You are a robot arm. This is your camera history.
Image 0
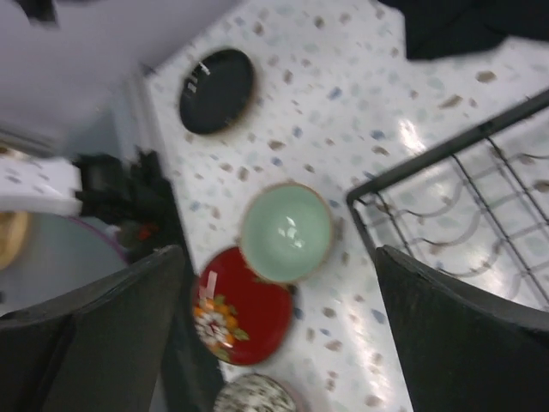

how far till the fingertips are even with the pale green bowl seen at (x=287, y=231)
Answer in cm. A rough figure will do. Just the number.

18

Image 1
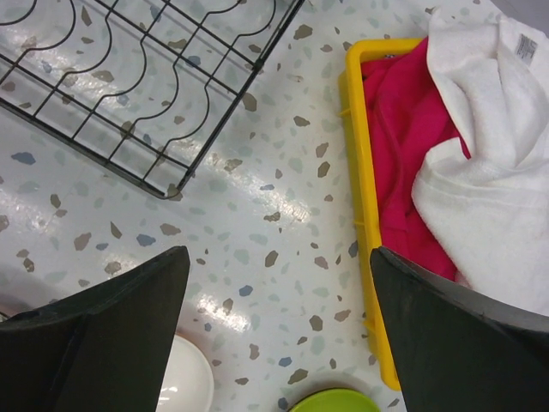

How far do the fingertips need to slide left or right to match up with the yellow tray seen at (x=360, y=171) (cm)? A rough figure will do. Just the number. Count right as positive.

8

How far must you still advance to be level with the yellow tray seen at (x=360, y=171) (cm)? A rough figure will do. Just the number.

17

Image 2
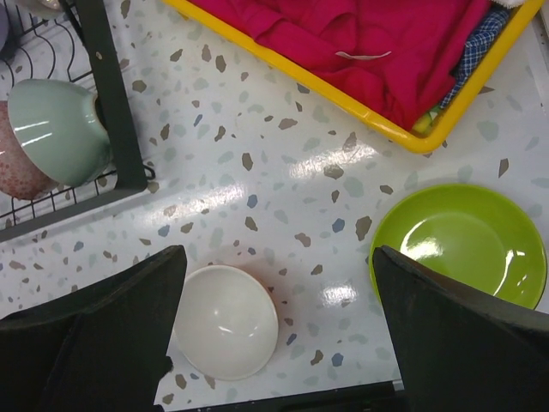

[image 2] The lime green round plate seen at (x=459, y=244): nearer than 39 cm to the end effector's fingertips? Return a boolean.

true

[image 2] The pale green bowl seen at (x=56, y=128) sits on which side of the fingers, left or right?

left

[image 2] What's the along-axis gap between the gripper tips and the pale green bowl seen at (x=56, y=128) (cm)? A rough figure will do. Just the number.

19

